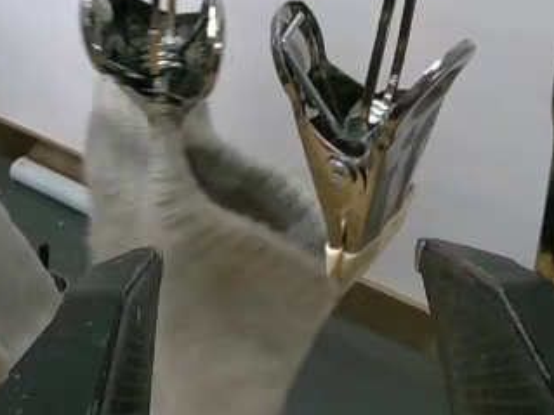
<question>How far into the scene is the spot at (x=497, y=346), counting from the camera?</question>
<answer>Depth: 3.1 in.</answer>
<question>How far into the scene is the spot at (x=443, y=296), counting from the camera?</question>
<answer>Depth: 3.9 in.</answer>
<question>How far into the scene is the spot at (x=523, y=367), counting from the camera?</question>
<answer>Depth: 2.9 in.</answer>
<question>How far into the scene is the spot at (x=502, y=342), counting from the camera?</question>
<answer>Depth: 3.1 in.</answer>
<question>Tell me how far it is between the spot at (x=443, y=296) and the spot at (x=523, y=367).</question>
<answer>~1.1 in</answer>
